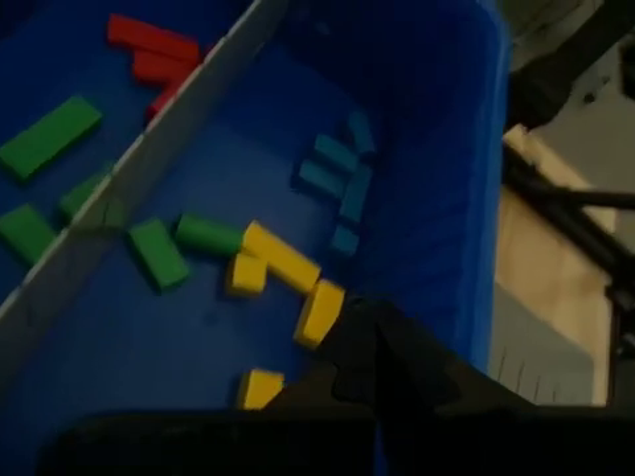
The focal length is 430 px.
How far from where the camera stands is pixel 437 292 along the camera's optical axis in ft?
1.03

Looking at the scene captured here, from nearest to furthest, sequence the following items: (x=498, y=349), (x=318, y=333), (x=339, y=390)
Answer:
(x=339, y=390) < (x=318, y=333) < (x=498, y=349)

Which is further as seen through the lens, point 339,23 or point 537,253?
point 537,253

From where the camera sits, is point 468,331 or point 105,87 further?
point 105,87

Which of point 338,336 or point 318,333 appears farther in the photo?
point 318,333

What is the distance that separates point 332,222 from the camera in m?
0.49

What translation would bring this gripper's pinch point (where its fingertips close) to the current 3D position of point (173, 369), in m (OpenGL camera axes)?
(-0.135, -0.091, -0.253)

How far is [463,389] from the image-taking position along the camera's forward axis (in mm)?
61

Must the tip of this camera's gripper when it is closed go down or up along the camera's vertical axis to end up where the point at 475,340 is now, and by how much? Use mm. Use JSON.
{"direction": "down", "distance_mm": 45}

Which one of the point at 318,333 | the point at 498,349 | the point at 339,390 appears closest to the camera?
the point at 339,390

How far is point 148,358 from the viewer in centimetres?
35.7

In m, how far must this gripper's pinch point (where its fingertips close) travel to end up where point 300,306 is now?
0.33

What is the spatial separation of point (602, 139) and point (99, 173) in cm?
315.5

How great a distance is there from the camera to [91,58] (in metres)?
0.43

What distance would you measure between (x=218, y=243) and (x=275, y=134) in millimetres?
168

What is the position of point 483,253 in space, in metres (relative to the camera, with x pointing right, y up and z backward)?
(0.119, -0.011, -0.302)

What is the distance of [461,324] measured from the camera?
27.6 centimetres

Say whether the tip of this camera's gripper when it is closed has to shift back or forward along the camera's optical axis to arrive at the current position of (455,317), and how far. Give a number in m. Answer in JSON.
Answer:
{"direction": "forward", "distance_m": 0.175}

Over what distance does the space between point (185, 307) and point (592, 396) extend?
0.58 m

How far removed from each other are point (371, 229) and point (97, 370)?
0.931 feet

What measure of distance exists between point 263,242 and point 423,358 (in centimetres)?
36.0

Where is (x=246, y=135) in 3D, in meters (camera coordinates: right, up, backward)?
(-0.079, 0.115, -0.484)

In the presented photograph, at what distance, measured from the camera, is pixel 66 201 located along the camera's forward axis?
0.35 meters

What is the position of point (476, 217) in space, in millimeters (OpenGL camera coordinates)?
(121, 16, -320)

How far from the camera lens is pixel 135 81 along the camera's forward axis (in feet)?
1.45

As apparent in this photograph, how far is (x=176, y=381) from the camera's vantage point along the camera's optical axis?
360mm

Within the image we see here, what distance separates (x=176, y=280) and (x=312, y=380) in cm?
33.2
